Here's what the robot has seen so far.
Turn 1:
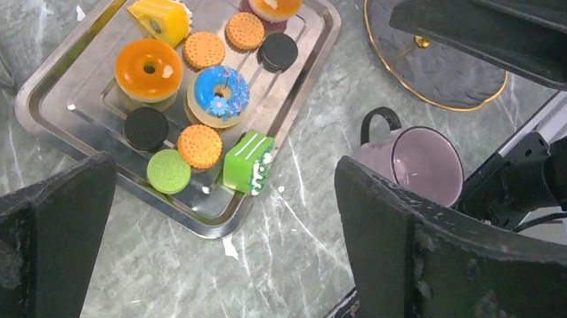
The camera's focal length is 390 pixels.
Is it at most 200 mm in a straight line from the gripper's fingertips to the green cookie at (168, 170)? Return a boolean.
false
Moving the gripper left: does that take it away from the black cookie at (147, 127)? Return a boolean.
false
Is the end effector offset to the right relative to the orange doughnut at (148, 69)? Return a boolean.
true
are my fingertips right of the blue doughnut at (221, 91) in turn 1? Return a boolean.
true
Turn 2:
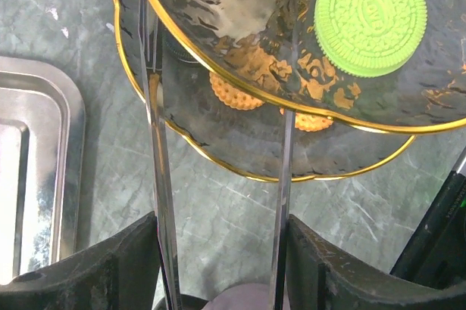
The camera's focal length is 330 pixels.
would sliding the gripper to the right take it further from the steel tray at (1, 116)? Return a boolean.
true
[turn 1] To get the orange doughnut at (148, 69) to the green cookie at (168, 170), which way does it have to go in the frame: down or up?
down
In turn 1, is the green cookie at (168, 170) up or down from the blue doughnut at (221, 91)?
down
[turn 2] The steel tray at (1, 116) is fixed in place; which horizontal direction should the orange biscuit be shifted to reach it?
left
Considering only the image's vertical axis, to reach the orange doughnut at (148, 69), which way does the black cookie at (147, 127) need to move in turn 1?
up
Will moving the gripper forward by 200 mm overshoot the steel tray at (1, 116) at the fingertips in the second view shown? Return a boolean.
true
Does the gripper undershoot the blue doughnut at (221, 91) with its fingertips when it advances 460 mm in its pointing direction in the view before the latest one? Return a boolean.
false
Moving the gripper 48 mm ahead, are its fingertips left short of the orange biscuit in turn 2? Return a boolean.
true
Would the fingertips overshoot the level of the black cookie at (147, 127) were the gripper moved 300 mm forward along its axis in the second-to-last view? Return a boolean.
true
